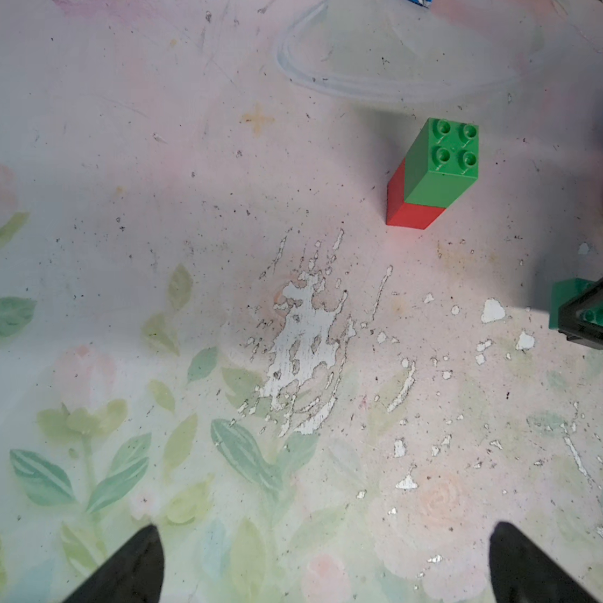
What lateral offset separates the green square lego brick at (442, 154) from the gripper's fingertips? Use centimeters. Positive means right. 6.8
What is the projected distance from the fingertips to the green square lego brick at (442, 154) along the approach direction? Use centimeters. 16.6
